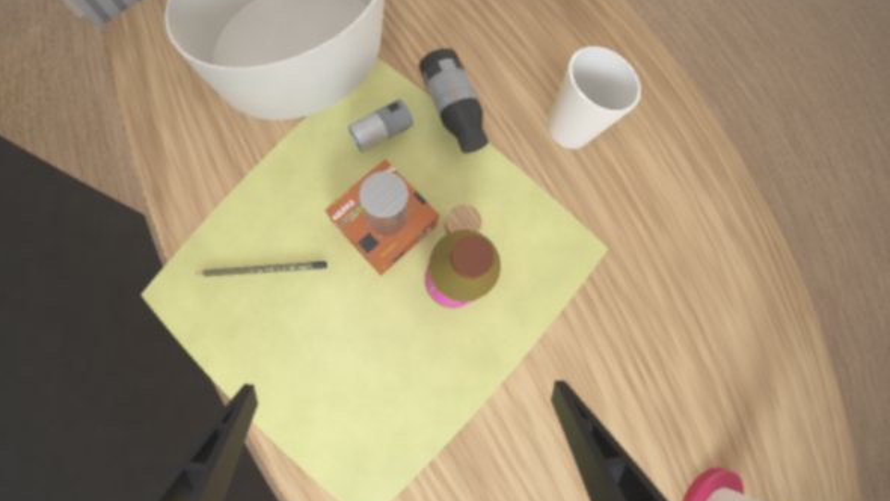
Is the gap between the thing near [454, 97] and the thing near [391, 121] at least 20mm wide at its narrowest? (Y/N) Y.
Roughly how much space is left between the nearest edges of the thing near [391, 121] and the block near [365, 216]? 29mm.
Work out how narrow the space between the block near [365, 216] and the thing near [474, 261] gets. 22mm.
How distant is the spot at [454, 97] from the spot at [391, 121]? 68mm.
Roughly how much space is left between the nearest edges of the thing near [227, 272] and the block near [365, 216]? 30mm.
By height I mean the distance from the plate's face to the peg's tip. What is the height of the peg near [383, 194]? 63mm.
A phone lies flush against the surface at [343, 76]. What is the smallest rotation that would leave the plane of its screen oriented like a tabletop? 85 deg.
